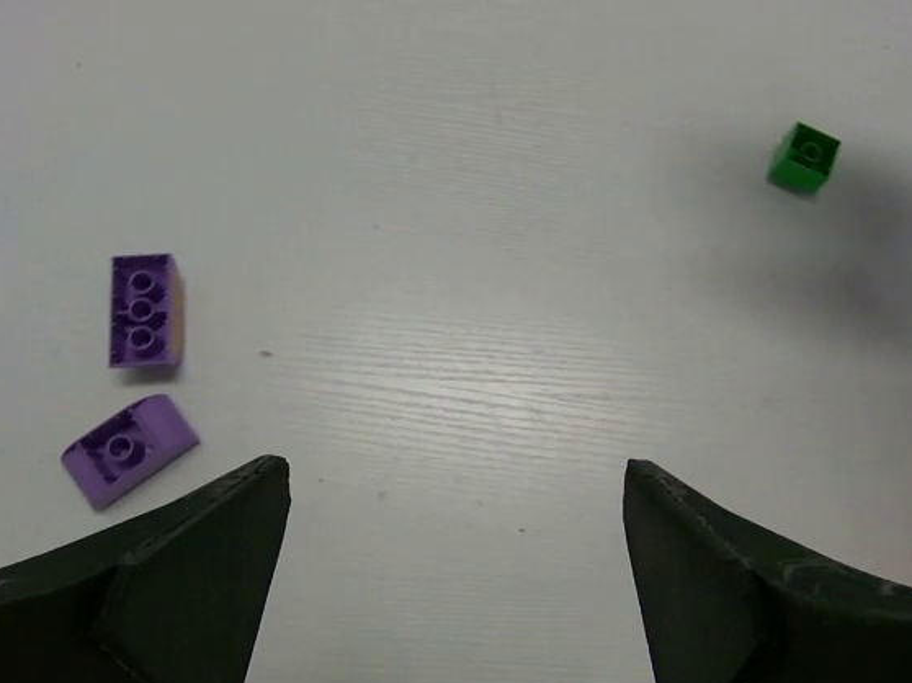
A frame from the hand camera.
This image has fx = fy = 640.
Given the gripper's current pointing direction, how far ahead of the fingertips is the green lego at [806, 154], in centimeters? 30.6 cm along the approach axis.
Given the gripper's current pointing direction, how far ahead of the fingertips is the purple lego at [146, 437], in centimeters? 11.2 cm along the approach axis.
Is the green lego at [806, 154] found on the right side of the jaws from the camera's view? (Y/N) Y
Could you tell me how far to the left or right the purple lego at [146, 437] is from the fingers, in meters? About 0.167 m left, I think.
